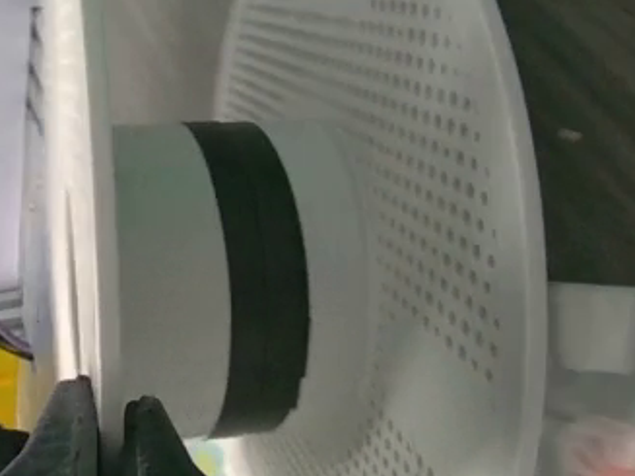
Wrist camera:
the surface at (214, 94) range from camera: 0.298 m
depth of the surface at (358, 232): 0.198 m
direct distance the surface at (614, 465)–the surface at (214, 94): 0.183 m
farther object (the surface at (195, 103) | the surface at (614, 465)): the surface at (195, 103)
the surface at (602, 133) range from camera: 0.167 m
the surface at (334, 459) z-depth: 0.208 m
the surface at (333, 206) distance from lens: 0.197 m
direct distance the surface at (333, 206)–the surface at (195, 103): 0.137 m
